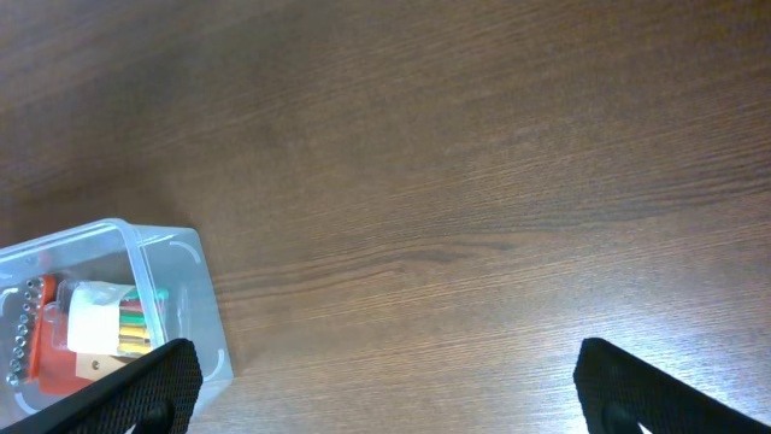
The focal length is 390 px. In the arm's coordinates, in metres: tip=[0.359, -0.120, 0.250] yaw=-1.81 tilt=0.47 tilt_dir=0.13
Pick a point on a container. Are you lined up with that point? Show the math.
Container: pixel (148, 261)
Going straight down, the gripper lands at: (434, 257)
Gap right in the picture ≈ -0.222 m
Gap up in the picture ≈ -0.002 m
Picture right, in the arm's axes = (cos(yaw), sin(yaw)) = (cos(-1.81), sin(-1.81)) = (-0.237, -0.972)
Picture up, in the arm's axes = (-sin(yaw), cos(yaw)) = (0.972, -0.237)
Move = gap right * picture right + gap up * picture up = -0.222 * (-0.237, -0.972) + (-0.002) * (0.972, -0.237) = (0.051, 0.216) m
Goal = tip + move = (0.359, -0.120) + (0.051, 0.216) = (0.410, 0.096) m
Length of the move = sqrt(0.051^2 + 0.216^2) = 0.222 m
Lined up (within 0.02 m)? 0.222 >= 0.02, so no
